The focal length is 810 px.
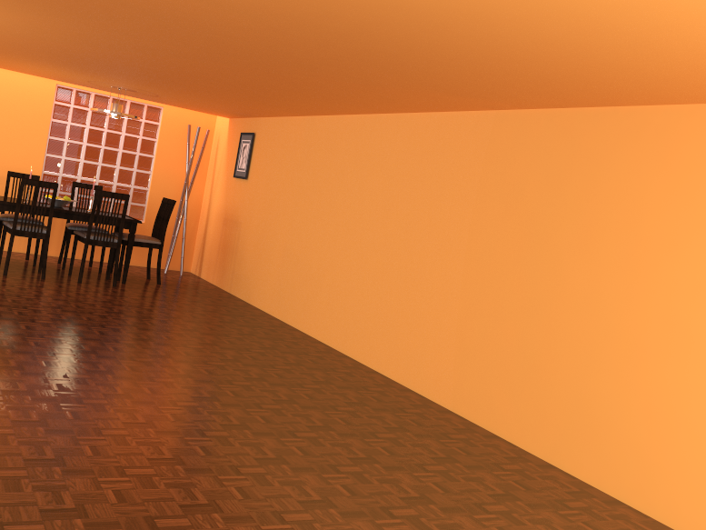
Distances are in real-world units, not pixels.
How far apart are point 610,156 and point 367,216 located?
7.33 feet

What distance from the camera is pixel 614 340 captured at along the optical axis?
3.57 m

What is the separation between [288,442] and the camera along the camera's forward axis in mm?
3484

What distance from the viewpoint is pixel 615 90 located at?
334 cm

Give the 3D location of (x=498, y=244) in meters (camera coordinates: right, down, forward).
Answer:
(0.79, -0.11, 4.36)

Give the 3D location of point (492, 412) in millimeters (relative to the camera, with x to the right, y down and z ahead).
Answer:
(732, 773, 4252)

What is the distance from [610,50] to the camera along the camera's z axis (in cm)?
269

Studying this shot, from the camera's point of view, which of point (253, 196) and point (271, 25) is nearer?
point (271, 25)

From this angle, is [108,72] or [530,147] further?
[108,72]

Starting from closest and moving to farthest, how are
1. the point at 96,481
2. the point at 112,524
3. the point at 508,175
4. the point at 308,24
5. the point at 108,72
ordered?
the point at 112,524 < the point at 96,481 < the point at 308,24 < the point at 508,175 < the point at 108,72

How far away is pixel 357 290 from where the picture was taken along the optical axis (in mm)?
5653

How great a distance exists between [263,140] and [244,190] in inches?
22.2

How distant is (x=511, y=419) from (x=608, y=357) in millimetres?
723

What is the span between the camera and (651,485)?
3.32 m

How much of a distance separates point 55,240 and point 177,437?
5563 mm

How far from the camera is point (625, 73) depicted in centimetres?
299

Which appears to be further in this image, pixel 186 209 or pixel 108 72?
pixel 186 209

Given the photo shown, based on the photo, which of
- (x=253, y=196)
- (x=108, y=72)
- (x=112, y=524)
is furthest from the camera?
(x=253, y=196)

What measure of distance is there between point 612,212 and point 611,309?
0.45 meters

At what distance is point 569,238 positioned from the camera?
12.8ft

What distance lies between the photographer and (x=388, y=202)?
543 centimetres

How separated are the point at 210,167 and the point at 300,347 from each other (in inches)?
148

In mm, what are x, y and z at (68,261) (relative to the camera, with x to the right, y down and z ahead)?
(-2827, -39, 8107)
